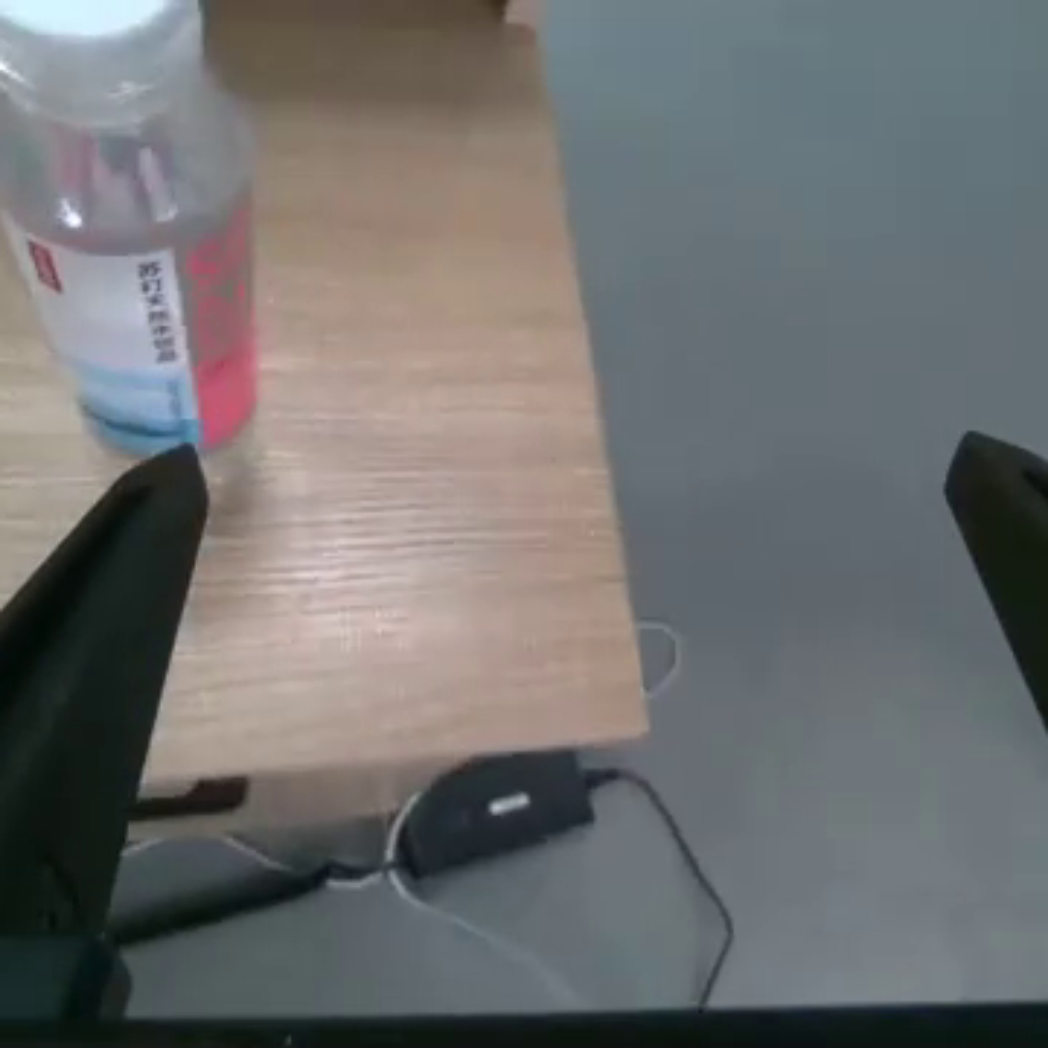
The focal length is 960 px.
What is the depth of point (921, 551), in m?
1.248
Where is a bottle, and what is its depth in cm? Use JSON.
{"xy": [123, 149], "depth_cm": 18.2}
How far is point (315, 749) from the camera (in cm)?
34.3
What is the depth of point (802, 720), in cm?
112.6
